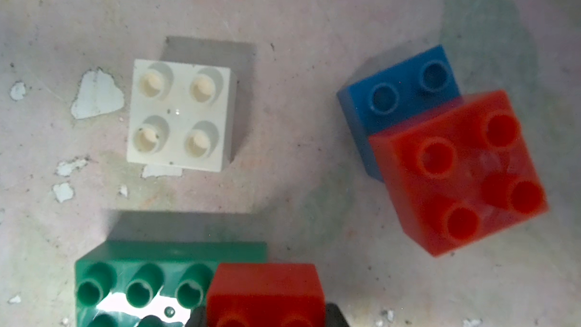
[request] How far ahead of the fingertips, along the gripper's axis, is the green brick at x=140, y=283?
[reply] About 1.5 cm.
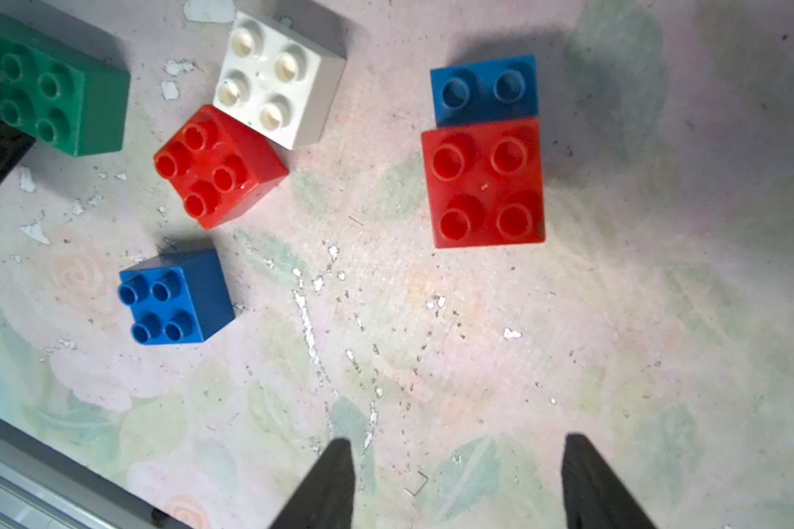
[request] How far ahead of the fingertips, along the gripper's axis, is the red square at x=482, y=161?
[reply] About 4.7 cm.
